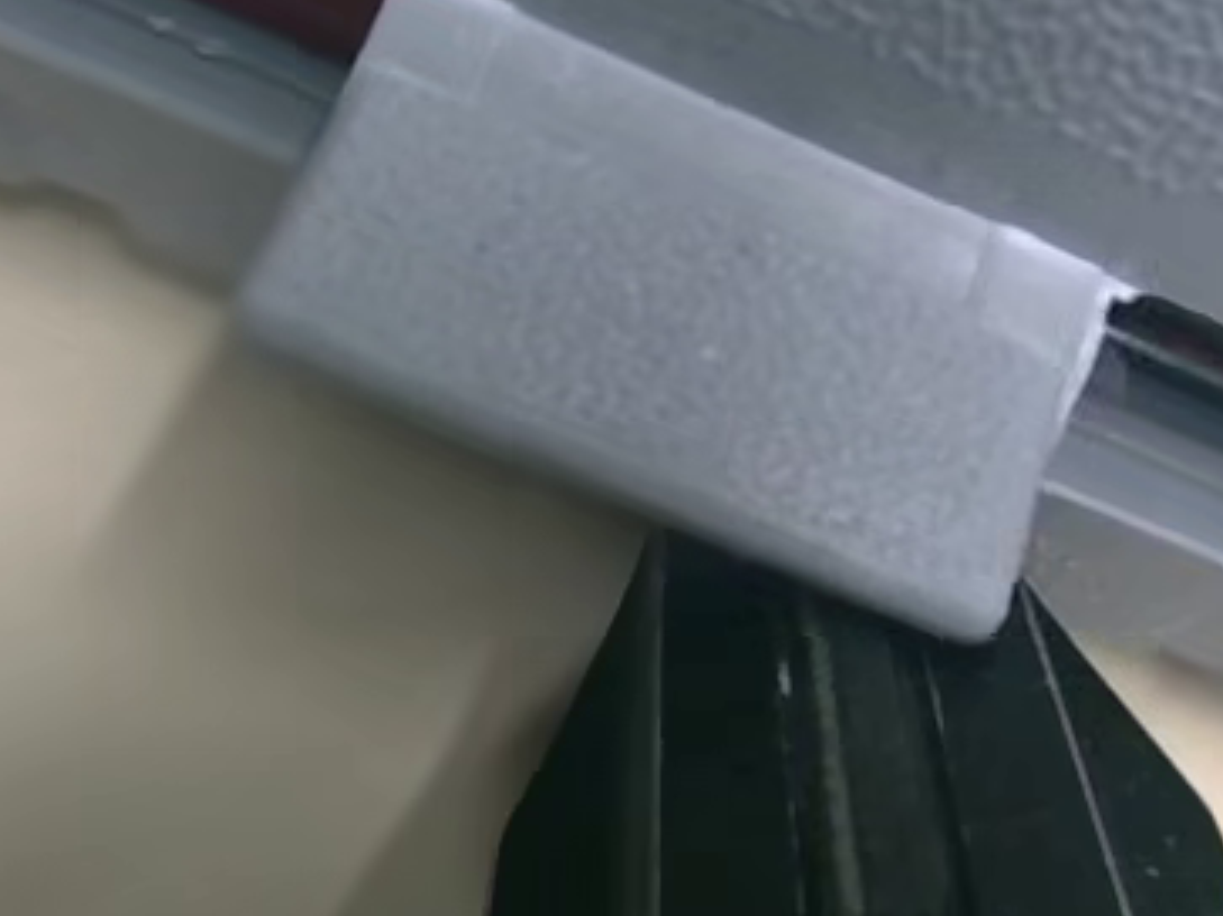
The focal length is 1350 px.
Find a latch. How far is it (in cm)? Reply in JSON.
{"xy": [665, 318], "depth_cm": 6.0}
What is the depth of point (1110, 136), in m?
0.060
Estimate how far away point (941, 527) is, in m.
0.061
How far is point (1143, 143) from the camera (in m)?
0.061
